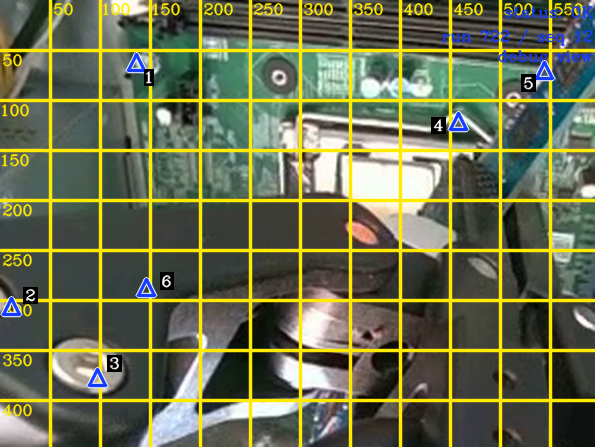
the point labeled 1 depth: 27.9 cm
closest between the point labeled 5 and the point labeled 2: The point labeled 2
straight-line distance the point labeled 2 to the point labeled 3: 1.1 cm
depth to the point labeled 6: 9.0 cm
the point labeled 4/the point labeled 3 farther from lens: The point labeled 4
